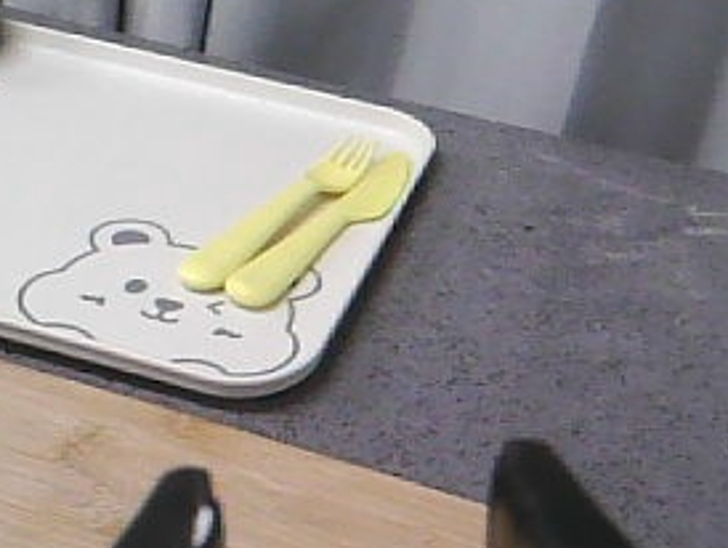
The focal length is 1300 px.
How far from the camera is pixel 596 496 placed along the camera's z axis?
18.43 inches

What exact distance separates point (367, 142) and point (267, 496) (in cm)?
28.5

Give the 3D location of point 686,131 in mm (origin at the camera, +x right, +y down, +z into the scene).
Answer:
(191, -85, 777)

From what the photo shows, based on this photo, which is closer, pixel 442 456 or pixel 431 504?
pixel 431 504

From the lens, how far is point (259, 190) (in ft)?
2.03

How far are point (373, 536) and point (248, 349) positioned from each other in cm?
12.1

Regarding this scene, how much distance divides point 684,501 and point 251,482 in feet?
0.52

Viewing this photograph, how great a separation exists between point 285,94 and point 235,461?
1.018ft

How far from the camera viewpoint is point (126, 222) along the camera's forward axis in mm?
579

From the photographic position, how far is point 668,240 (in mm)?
639

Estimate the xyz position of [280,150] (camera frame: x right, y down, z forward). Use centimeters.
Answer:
(-4.3, -6.3, 66.0)

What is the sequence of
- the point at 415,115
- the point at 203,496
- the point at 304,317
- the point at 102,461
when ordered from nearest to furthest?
the point at 203,496
the point at 102,461
the point at 304,317
the point at 415,115

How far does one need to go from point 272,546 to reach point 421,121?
364 millimetres

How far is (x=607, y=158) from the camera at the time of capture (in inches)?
27.93

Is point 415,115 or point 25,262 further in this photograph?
point 415,115

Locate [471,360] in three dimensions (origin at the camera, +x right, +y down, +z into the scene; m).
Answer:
(0.043, 0.034, 0.529)

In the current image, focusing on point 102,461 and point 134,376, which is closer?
point 102,461

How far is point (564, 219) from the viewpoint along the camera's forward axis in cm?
64.4

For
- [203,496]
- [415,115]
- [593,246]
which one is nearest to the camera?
[203,496]

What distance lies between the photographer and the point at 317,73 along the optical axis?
792mm

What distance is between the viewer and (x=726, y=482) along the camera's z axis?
1.592 ft

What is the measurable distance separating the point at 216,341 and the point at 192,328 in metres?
0.01

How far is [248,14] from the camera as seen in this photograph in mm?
755
